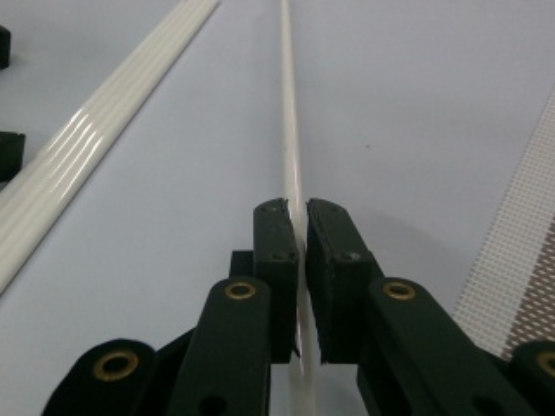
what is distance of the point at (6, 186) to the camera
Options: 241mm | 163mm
163mm

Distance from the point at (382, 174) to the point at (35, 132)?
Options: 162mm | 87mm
162mm

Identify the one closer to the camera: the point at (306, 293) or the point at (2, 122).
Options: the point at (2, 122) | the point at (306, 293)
the point at (306, 293)

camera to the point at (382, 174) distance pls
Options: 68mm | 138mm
138mm

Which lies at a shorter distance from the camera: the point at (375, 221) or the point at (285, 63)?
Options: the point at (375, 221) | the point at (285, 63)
the point at (375, 221)

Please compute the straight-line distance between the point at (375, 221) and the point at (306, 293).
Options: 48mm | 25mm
48mm

